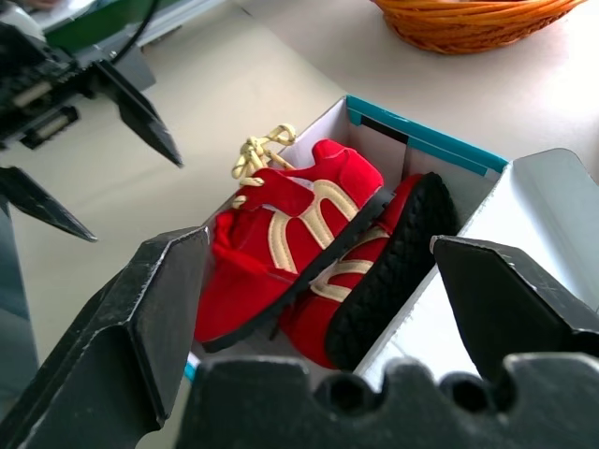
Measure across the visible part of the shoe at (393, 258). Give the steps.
Actual size ≈ 14.5 cm
Edges: (304, 356), (450, 197)
Size in the image = √((450 − 304)² + (356 − 197)²) = 216 px
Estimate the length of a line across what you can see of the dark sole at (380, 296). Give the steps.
Actual size ≈ 13.7 cm
Edges: (337, 366), (446, 191)
Size in the image = √((446 − 337)² + (366 − 191)²) = 206 px
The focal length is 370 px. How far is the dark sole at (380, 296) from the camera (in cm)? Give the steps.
Distance from the camera = focal length × actual size / size in the image = 370 × 13.7 / 206 = 24.6 cm
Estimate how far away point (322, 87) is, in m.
0.411
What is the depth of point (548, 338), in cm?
6.1
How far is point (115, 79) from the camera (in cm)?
23.4
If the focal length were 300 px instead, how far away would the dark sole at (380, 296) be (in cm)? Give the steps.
Distance from the camera = focal length × actual size / size in the image = 300 × 13.7 / 206 = 20.0 cm
